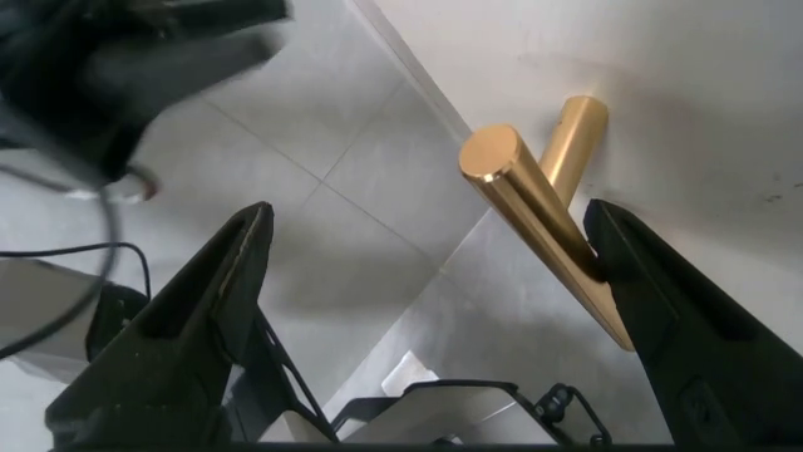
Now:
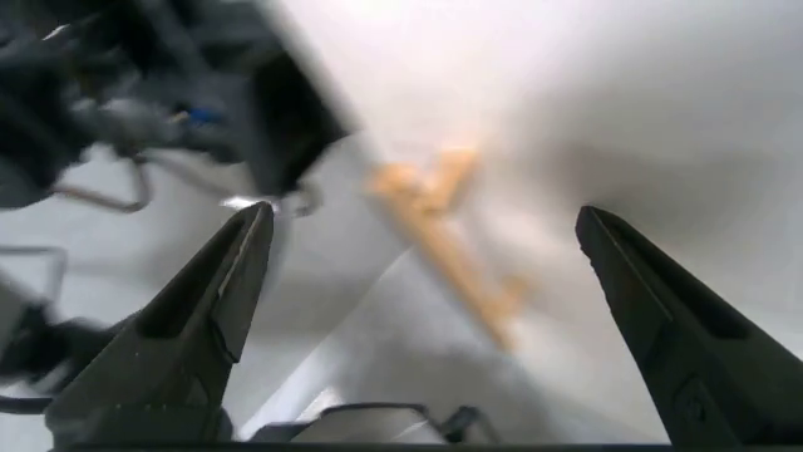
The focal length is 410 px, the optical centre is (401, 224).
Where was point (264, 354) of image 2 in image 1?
[347, 328]
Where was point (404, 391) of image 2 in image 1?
[491, 362]
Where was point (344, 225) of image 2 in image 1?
[419, 192]
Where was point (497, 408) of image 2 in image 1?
[597, 383]
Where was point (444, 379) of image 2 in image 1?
[535, 351]
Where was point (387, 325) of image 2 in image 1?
[469, 295]
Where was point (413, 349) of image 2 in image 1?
[499, 319]
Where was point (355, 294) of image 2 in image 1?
[434, 263]
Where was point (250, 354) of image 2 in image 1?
[333, 326]
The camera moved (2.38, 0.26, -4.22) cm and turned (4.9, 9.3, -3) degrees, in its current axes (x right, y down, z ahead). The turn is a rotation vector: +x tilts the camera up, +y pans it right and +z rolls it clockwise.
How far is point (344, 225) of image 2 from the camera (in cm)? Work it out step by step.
Same point in image 1: (419, 192)
Lens distortion: small
With the camera's turn undone = (419, 192) rotated by (-4.9, -9.3, 3) degrees = (353, 226)
Disparity in x = 353 − 344 = 9 px, too small to triangulate
Estimated depth ≈ 80.9 cm
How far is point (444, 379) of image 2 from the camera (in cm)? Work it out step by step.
Same point in image 1: (535, 351)
Lens distortion: small
With the camera's turn undone = (535, 351) rotated by (-4.9, -9.3, 3) degrees = (460, 390)
Disparity in x = 460 − 444 = 16 px
Pixels from centre = 460 − 401 = 59 px
Depth = (focal length × move right − pixels from centre × move ahead) ÷ disparity = (410 × 2.38 − 59 × (-4.22)) ÷ 16 = (975.8 − (-248.98)) ÷ 16 = 1224.78 ÷ 16 = 76.5 cm
